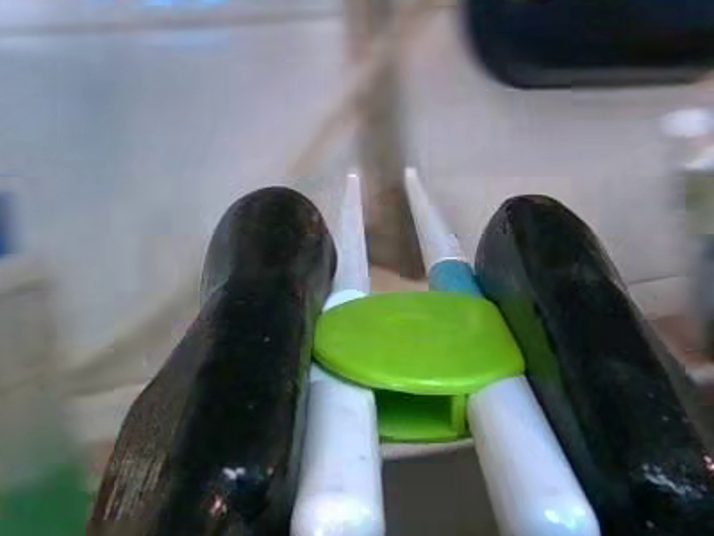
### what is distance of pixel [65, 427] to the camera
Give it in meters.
0.305 metres

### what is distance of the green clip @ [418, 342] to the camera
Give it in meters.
0.083 metres

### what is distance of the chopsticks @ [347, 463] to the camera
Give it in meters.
0.067 metres

